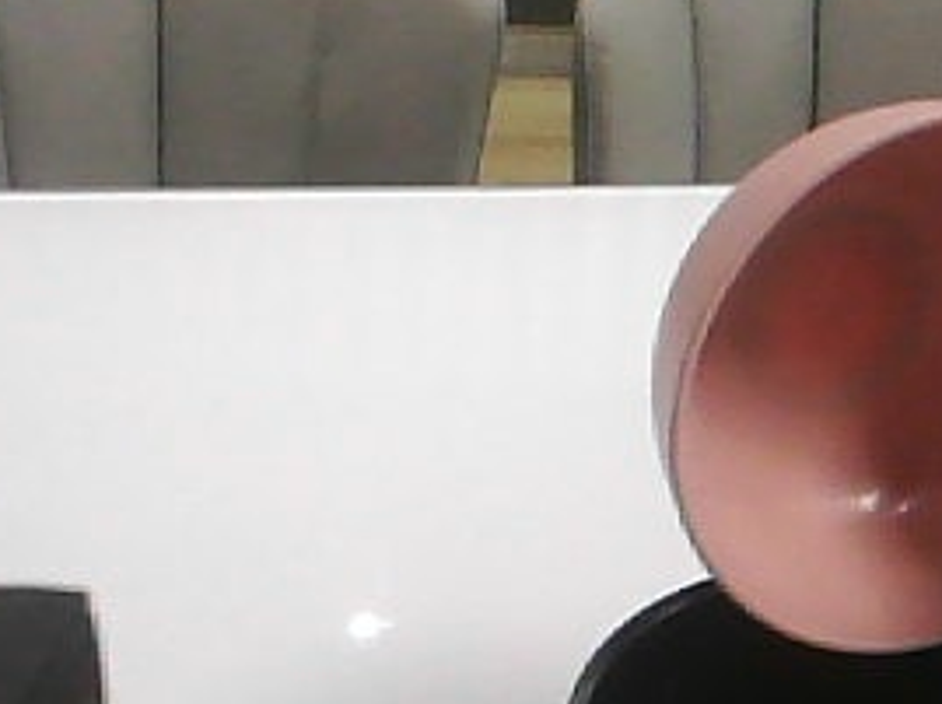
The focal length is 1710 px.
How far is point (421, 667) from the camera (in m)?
0.56
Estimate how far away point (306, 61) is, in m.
1.35
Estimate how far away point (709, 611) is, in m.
0.46
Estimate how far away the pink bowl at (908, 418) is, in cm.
40.5
